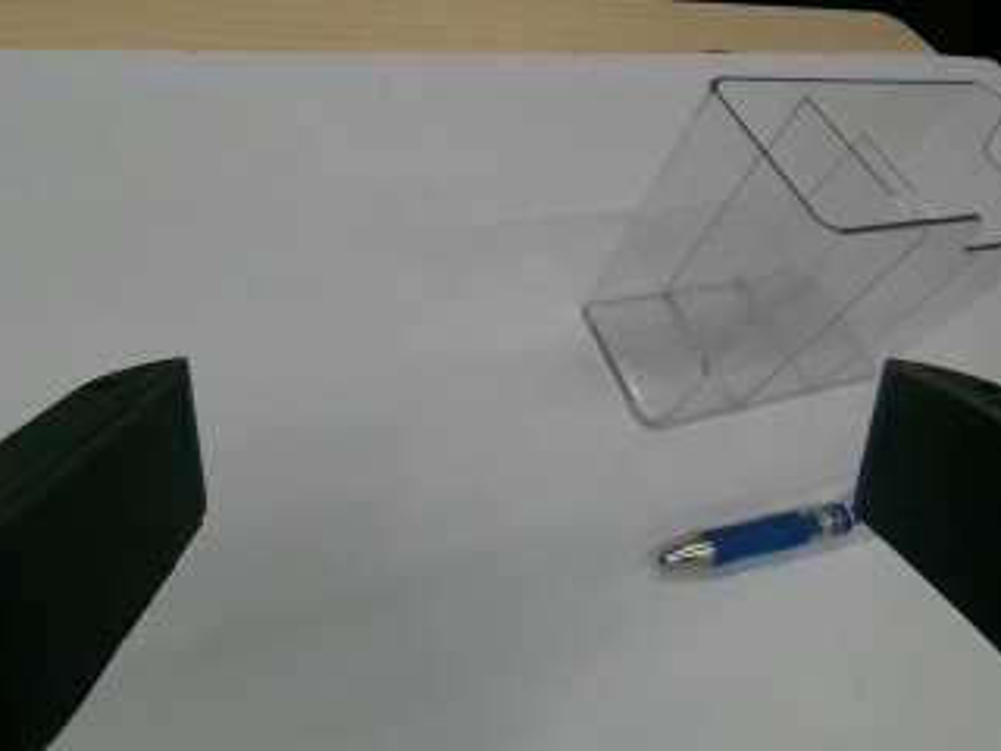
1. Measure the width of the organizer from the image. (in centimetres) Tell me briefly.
The true width of the organizer is 15.3 centimeters.
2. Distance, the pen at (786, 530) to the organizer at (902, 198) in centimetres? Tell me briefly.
distance from the pen at (786, 530) to the organizer at (902, 198) is roughly 12.2 centimeters
